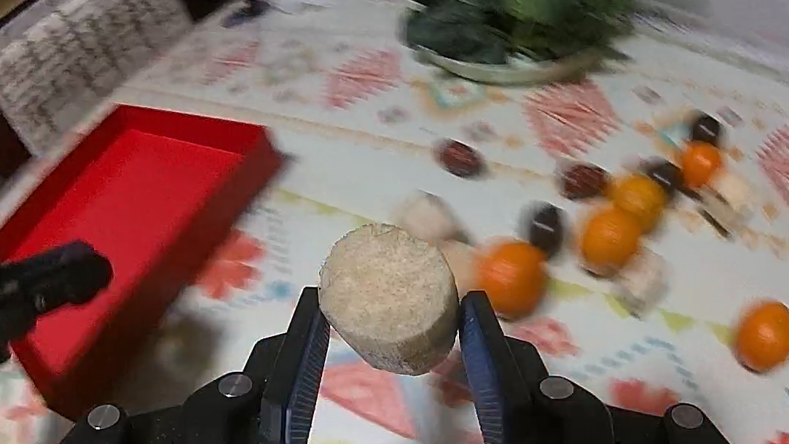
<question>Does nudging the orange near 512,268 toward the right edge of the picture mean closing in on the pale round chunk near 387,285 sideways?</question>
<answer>no</answer>
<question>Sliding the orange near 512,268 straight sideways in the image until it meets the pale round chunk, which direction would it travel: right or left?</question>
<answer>left</answer>
